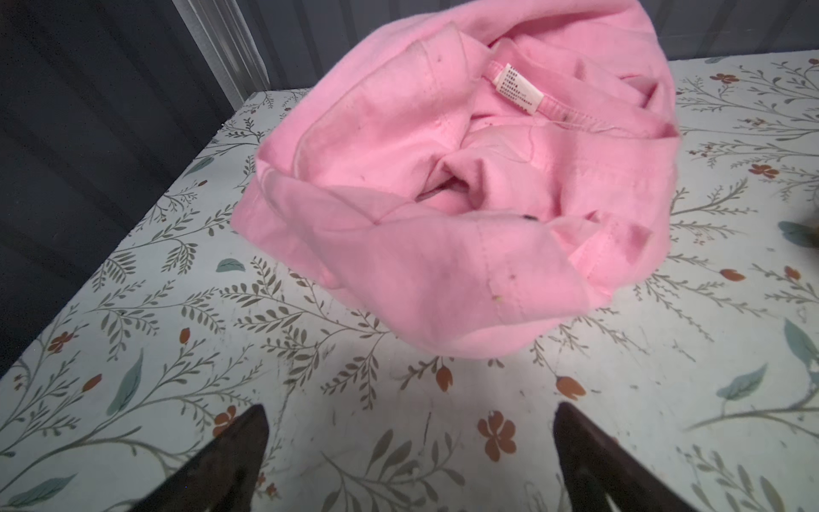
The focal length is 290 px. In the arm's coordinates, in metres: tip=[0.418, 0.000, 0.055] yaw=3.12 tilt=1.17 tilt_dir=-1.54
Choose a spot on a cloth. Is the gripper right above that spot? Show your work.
Cloth: pixel (442, 199)
Spot straight below the gripper: (419, 445)
Gap right in the image ≈ 0.020 m
Gap up in the image ≈ 0.099 m
Image right, in the arm's axes = (cos(yaw), sin(yaw)) = (cos(3.12), sin(3.12)) = (-1.000, 0.022)
Image up, in the arm's axes = (-sin(yaw), cos(yaw)) = (-0.022, -1.000)
Move = gap right × image right + gap up × image up = 0.020 × (-1.000, 0.022) + 0.099 × (-0.022, -1.000) = (-0.022, -0.099) m
Goal = tip + move = (0.418, 0.000) + (-0.022, -0.099) = (0.396, -0.099) m
Distance to move = √((-0.022)² + (-0.099)²) = 0.101 m
Lined up (within 0.02 m)? 0.101 ≥ 0.02, so no
